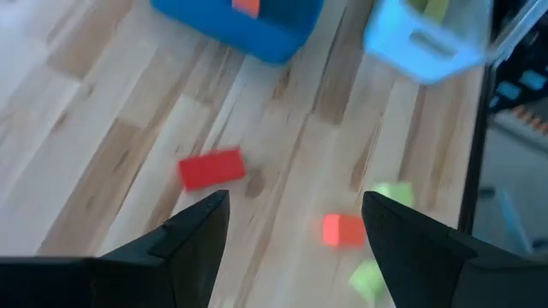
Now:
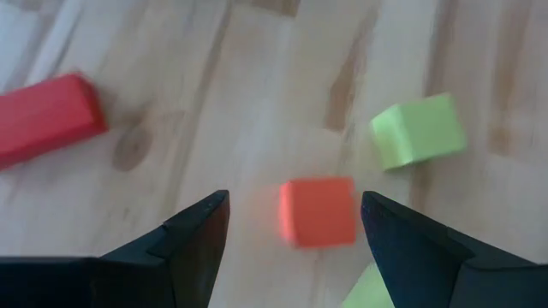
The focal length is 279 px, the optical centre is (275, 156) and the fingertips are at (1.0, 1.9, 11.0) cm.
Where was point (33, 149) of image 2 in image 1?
[208, 183]
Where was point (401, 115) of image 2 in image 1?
[388, 191]
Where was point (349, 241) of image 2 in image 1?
[360, 244]
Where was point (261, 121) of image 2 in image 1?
[319, 181]
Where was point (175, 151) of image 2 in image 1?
[276, 191]
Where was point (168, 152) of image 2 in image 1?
[272, 191]
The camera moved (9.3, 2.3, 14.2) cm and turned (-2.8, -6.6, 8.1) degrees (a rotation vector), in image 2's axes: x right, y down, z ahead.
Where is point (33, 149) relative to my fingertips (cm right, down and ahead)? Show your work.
Same point in image 1: (208, 183)
Lens distortion: small
Without the rotation = (208, 183) rotated by (2.8, 6.6, -8.1) degrees = (245, 176)
Disparity in x = 245 - 33 = 212 px
Pixels from centre = 245 - 275 = -30 px
Depth = (focal length × move right - pixels from centre × move ahead) / disparity = (279 × 9.3 - (-30) × 14.2) / 212 = (2594.7 - (-426)) / 212 = 3020.7 / 212 = 14.2 cm
Right of the camera ≈ -12.5 cm
Down from the camera ≈ -0.4 cm
Offset = (right, down, depth) - fingertips = (-12.5, -0.4, 14.2) - (1.0, 1.9, 11.0) = (-13.5, -2.3, 3.2) cm
Would closing now pinch that exact spot? no
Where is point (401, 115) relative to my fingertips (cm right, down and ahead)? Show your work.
Same point in image 1: (388, 191)
Lens distortion: small
Without the rotation = (388, 191) rotated by (2.8, 6.6, -8.1) degrees = (430, 159)
Disparity in y = 159 - 115 = 44 px
Pixels from centre = 159 - 156 = 3 px
Depth = (focal length × move down - pixels from centre × move ahead) / disparity = (279 × 2.3 - 3 × 14.2) / 44 = (641.7 - 42.6) / 44 = 599.1 / 44 = 13.6 cm
Right of the camera = (x - centre x) × depth / focal length = (401 - 275) × 13.6 / 279 = 6.1 cm
Down from the camera = (y - centre y) × depth / focal length = (115 - 156) × 13.6 / 279 = -2.0 cm
Offset = (right, down, depth) - fingertips = (6.1, -2.0, 13.6) - (1.0, 1.9, 11.0) = (5.1, -3.9, 2.6) cm
Would closing now pinch that exact spot? no
